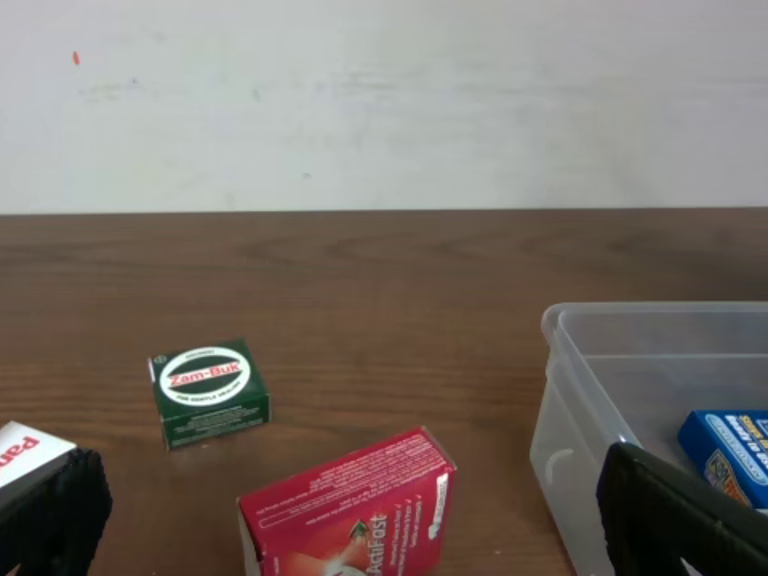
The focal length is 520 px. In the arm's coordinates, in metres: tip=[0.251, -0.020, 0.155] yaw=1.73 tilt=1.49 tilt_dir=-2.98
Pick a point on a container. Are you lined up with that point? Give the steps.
Container: at (576, 415)
Going straight down, the gripper lands: below the picture
Error right in the picture ≈ 0.104 m
Error up in the picture ≈ 0.099 m
Picture right, in the arm's axes = (cos(yaw), sin(yaw)) = (cos(1.73), sin(1.73)) = (-0.159, 0.987)
Picture up, in the arm's axes = (-sin(yaw), cos(yaw)) = (-0.987, -0.159)
Move = error right × picture right + error up × picture up = 0.104 × (-0.159, 0.987) + 0.099 × (-0.987, -0.159) = (-0.114, 0.087) m
Target = tip + move = (0.251, -0.020) + (-0.114, 0.087) = (0.137, 0.067) m
Length of the move = √((-0.114)² + 0.087²) = 0.143 m
Lined up (within 0.02 m)? 0.143 ≥ 0.02, so no
